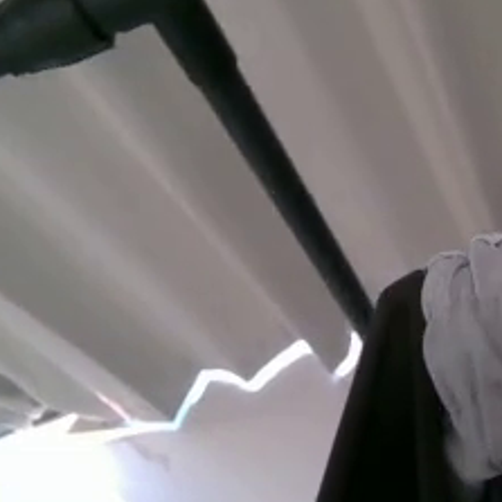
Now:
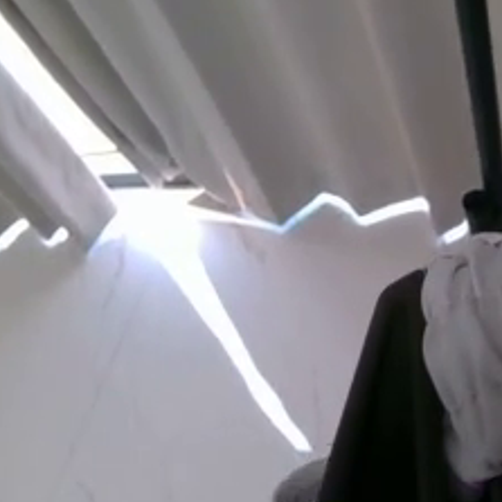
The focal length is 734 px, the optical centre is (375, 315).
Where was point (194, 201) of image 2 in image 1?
[72, 429]
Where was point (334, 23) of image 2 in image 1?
[153, 219]
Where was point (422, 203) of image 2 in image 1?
[303, 346]
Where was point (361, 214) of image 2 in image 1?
[248, 380]
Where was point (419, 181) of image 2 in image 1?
[291, 326]
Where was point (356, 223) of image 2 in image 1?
[247, 391]
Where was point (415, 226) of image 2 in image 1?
[305, 371]
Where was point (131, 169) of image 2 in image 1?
out of view
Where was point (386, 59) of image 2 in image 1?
[218, 234]
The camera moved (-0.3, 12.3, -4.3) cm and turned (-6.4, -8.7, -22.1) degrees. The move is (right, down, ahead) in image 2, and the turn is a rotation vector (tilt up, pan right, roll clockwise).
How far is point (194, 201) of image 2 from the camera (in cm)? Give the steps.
Match in image 1: (72, 429)
Lens distortion: small
With the camera's turn undone = (72, 429) rotated by (6.4, 8.7, 22.1) degrees = (190, 249)
Parallax in y = 249 - 201 = 48 px
Pixels from centre = 249 - 315 = -66 px
Depth = (focal length * move down - pixels from centre * move ahead) / parallax = (734 * 12.3 - (-66) * (-4.3)) / 48 = (9028.2 - 283.8) / 48 = 8744.4 / 48 = 182.2 cm
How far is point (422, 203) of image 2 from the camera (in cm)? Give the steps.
Match in image 1: (303, 346)
Lens distortion: small
With the camera's turn undone = (303, 346) rotated by (6.4, 8.7, 22.1) degrees = (421, 258)
Parallax in y = 258 - 203 = 55 px
Pixels from centre = 258 - 315 = -57 px
Depth = (focal length * move down - pixels from centre * move ahead) / parallax = (734 * 12.3 - (-57) * (-4.3)) / 55 = (9028.2 - 245.1) / 55 = 8783.1 / 55 = 159.7 cm
